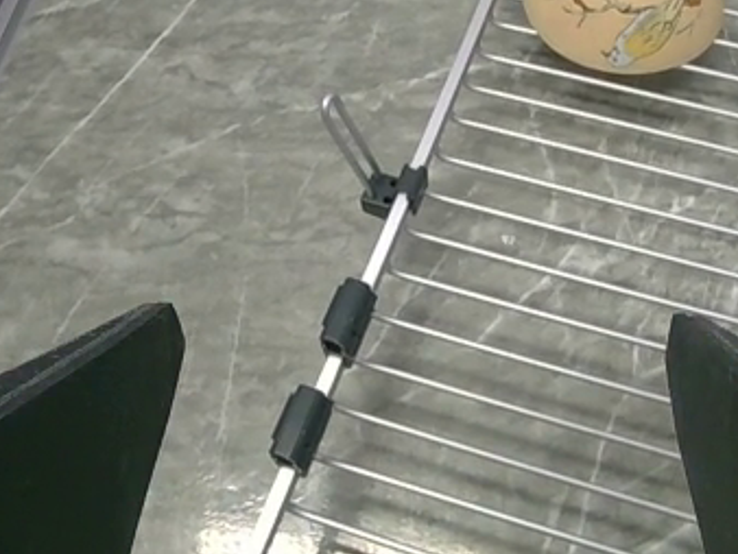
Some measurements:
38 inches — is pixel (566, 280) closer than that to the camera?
yes

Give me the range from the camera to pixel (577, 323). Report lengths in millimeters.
434 millimeters

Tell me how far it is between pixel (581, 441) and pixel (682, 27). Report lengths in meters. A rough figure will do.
0.22 meters

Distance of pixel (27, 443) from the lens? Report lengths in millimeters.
105 millimeters

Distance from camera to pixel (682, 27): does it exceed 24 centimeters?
yes

